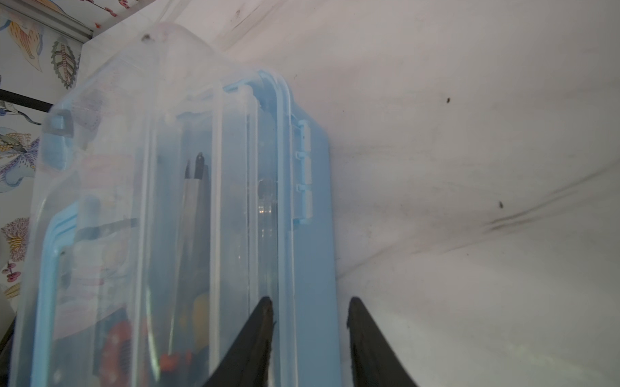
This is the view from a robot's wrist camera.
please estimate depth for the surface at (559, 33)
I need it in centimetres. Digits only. 12.1
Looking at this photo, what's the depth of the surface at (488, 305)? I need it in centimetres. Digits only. 13.0
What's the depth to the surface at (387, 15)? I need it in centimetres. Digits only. 16.6
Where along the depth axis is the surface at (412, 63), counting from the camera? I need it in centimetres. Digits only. 15.6
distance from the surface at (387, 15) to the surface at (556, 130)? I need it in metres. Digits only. 0.127
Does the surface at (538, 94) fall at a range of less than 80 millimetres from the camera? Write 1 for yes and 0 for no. 0
